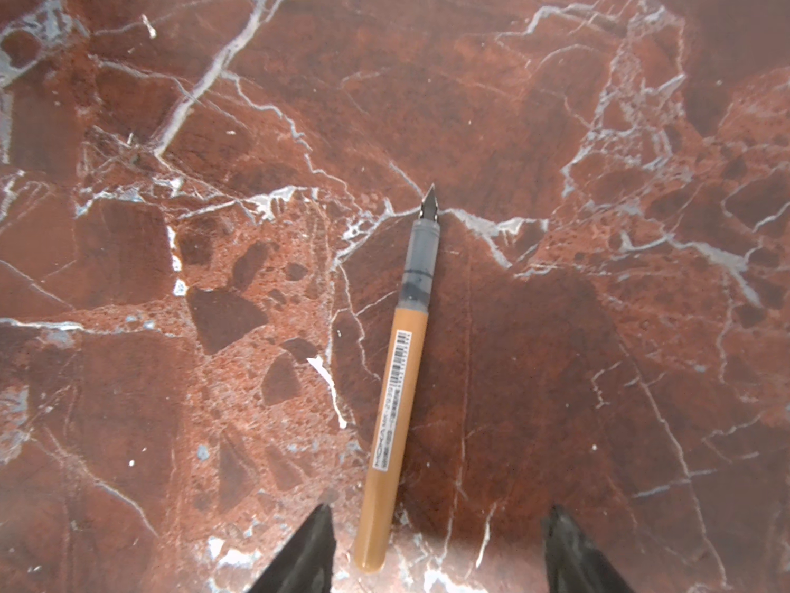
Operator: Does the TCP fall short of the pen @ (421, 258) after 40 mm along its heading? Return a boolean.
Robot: True
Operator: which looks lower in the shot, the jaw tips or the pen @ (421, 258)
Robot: The jaw tips.
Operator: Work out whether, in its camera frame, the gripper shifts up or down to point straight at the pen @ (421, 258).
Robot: Up.
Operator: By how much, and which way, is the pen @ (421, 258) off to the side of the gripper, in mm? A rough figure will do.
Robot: 3 mm left.
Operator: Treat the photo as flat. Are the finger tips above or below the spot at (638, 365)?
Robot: Below.
